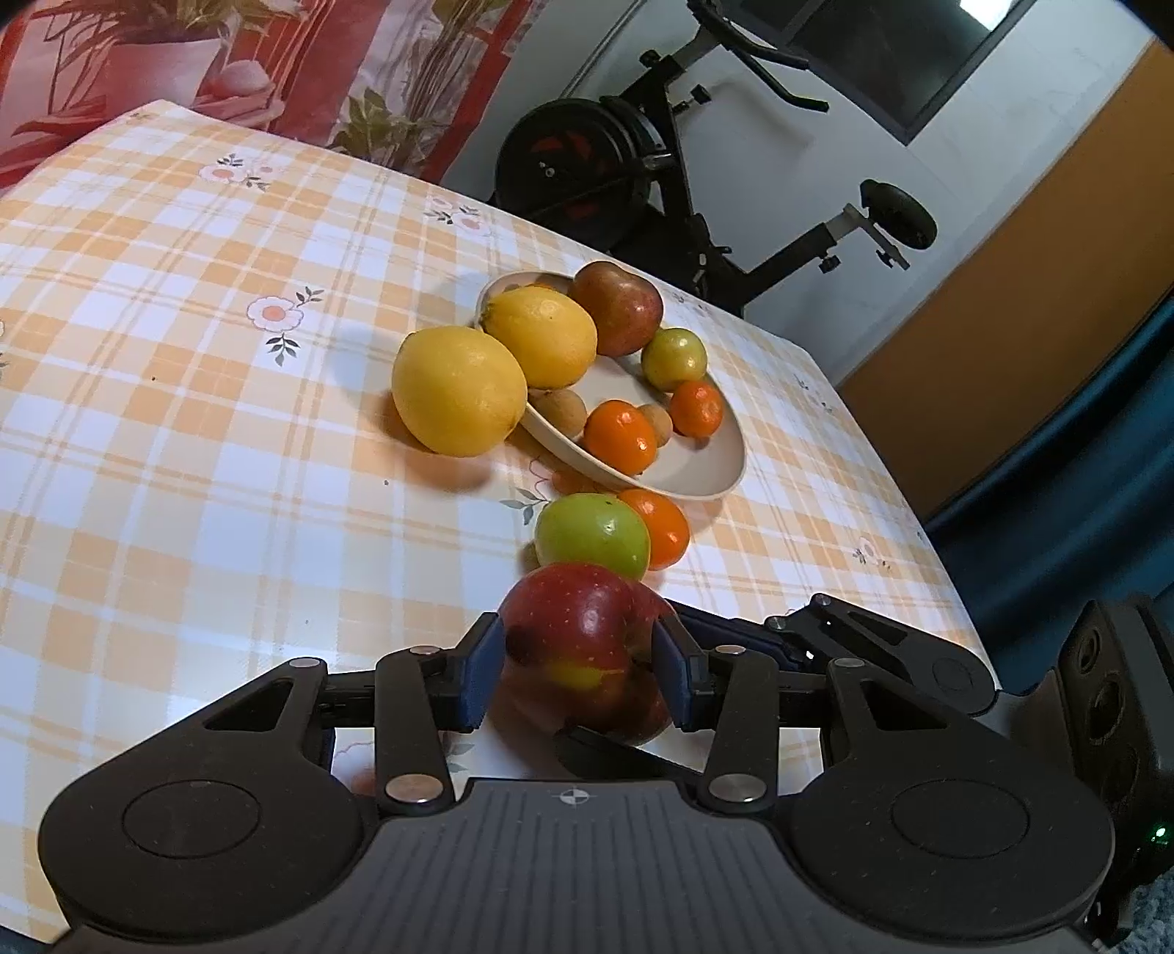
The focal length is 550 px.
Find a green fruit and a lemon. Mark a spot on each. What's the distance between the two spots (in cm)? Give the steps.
Green fruit: at (580, 528), depth ~ 21.2 cm
Lemon: at (458, 389), depth ~ 21.3 cm
Offset in the image plane ~ 7.3 cm
Depth offset = 21.3 - 21.2 = 0.1 cm
Straight-line distance = sqrt(offset in the image plane**2 + depth offset**2) = sqrt(7.3**2 + 0.1**2) = 7.3 cm
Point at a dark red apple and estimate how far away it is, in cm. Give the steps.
Location: (577, 621)
Edges: (582, 725), (586, 563)
Size in pixels = sqrt((586 - 582)**2 + (725 - 563)**2) = 162 px
True size ~ 4.6 cm
Depth = focal length * true size / size in pixels = 550 * 4.6 / 162 = 15.6 cm
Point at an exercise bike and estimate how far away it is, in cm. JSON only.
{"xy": [580, 166], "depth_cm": 124.8}
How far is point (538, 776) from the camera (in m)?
0.178
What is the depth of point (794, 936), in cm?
3.6
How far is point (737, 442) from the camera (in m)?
0.362
